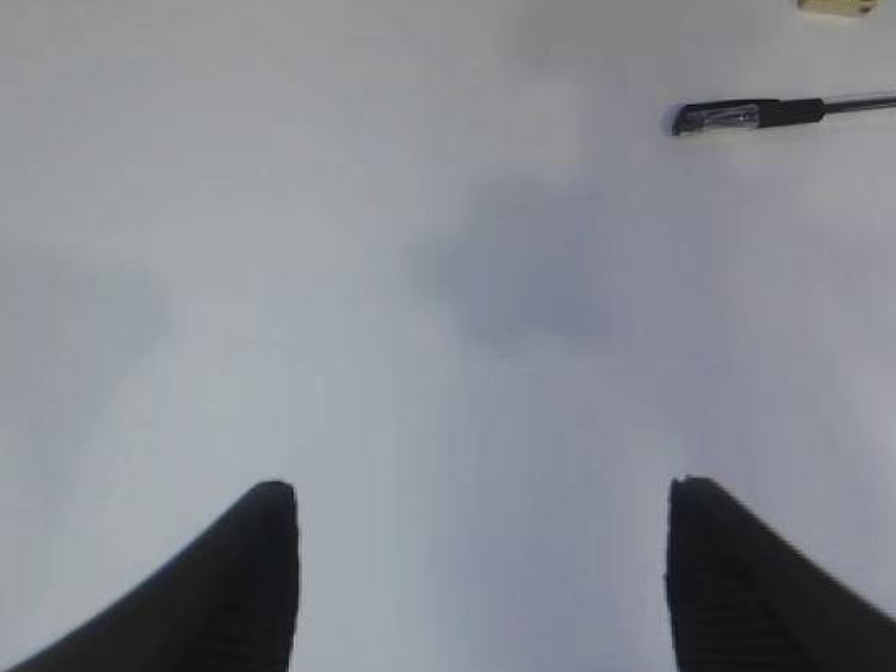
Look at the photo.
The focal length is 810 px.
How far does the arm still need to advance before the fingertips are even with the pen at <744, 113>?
~259 mm
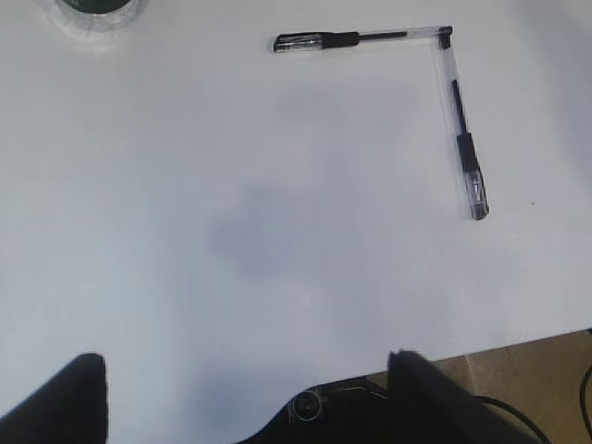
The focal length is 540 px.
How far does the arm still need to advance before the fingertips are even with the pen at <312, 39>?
~338 mm
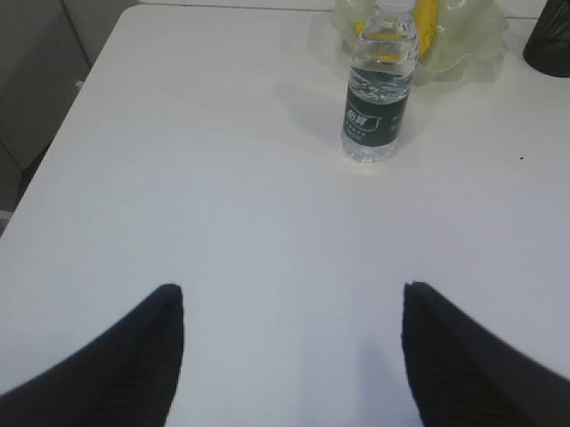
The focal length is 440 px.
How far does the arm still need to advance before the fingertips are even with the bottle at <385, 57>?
~290 mm
